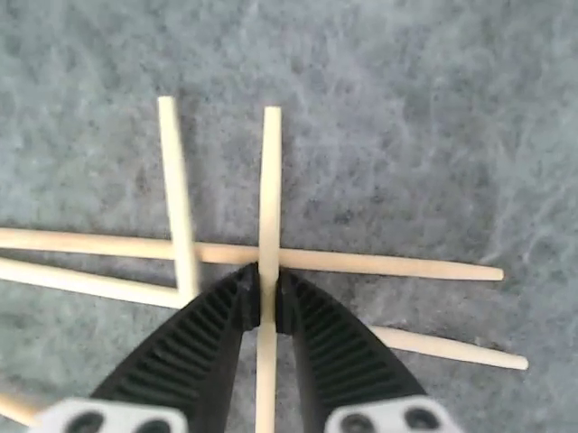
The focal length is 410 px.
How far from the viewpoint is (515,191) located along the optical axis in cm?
12.2

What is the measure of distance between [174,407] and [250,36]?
92mm

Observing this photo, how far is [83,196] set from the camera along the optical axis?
0.115m

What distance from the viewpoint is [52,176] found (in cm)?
11.4

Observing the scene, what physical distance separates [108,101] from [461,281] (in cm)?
11.5

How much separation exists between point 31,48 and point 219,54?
0.162 feet

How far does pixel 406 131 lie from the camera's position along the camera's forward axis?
11.7 cm

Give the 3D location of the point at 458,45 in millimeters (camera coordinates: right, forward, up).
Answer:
(44, 114, 48)

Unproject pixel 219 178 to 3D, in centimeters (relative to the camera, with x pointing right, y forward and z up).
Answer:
(-2.3, 11.7, 1.1)

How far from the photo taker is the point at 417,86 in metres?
0.115

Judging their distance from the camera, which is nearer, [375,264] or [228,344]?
[228,344]

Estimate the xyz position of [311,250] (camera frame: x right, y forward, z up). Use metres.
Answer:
(0.004, 0.123, -0.010)

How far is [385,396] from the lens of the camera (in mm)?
82

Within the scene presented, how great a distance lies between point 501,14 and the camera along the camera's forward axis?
0.113m

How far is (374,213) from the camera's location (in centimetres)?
12.1

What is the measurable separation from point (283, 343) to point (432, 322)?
0.047 metres

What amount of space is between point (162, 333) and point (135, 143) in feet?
0.174

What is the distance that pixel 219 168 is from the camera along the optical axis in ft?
0.382

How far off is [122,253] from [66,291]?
0.020 m
